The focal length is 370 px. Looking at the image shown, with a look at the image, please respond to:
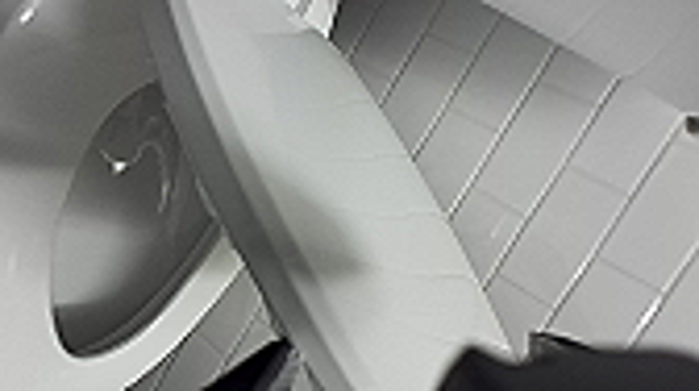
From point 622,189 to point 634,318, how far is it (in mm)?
159

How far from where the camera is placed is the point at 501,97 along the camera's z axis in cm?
52.1

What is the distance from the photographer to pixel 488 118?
1.719 feet

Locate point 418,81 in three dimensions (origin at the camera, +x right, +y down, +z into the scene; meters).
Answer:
(0.110, -0.187, 0.556)

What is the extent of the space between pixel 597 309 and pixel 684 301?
90 mm

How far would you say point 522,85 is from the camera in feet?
1.690

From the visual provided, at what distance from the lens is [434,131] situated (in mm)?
543

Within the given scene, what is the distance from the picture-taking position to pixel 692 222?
0.439m

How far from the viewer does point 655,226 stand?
0.453 meters

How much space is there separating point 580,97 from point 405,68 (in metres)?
0.241

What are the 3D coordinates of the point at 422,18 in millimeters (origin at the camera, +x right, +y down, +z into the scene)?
(119, -286, 567)

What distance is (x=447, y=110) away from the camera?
54.1 cm

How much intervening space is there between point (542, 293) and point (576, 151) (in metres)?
0.191

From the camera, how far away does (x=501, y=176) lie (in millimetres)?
511

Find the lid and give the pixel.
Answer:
[351,218]
